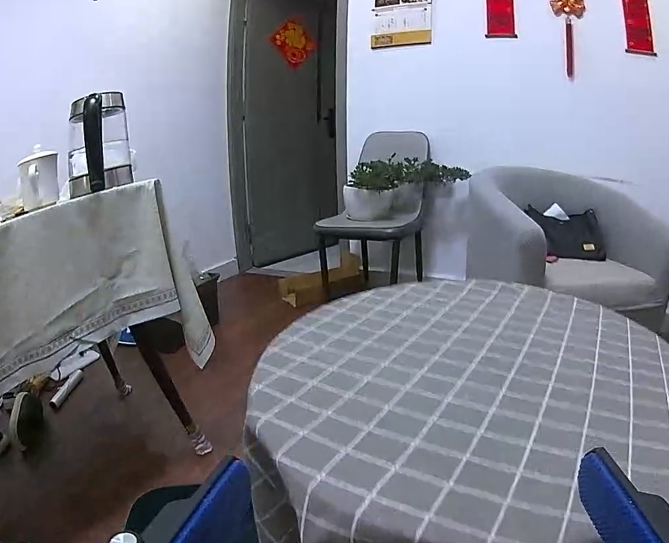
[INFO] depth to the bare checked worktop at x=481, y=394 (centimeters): 33.3
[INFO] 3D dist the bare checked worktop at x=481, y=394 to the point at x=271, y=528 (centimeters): 24.2
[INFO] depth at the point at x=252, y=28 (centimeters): 238.6
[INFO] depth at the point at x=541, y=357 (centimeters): 38.3
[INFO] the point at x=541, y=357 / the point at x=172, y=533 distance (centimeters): 40.2
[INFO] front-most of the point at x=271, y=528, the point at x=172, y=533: point at x=172, y=533
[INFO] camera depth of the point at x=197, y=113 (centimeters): 228.0
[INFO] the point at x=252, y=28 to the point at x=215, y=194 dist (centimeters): 116.1
